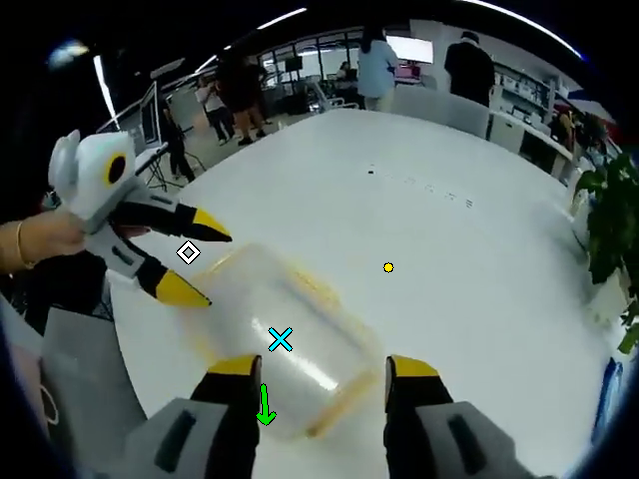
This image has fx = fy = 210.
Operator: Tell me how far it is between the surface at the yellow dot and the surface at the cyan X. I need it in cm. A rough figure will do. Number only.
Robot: 16
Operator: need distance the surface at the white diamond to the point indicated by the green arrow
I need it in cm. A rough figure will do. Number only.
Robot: 31
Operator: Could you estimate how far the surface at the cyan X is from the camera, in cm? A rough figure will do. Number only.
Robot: 22
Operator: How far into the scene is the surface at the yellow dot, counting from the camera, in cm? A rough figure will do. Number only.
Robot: 26
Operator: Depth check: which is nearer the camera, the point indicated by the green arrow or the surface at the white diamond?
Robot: point indicated by the green arrow
